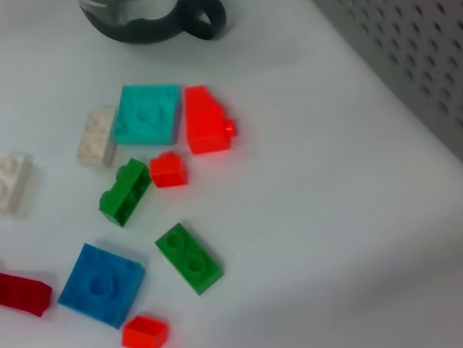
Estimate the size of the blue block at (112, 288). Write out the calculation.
Actual span ≈ 3.3 cm
Edges: (73, 271), (134, 299)
Span in pixels = √((134 - 73)² + (299 - 271)²) = 67 px
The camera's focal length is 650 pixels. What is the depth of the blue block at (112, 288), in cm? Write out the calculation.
Depth = focal length · actual span / span in pixels = 650 · 3.3 / 67 = 32.0 cm
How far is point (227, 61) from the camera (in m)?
0.35
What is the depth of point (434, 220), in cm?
28.5
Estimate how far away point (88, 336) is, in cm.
30.8
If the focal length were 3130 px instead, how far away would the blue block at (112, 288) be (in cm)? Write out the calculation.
Depth = focal length · actual span / span in pixels = 3130 · 3.3 / 67 = 154.2 cm
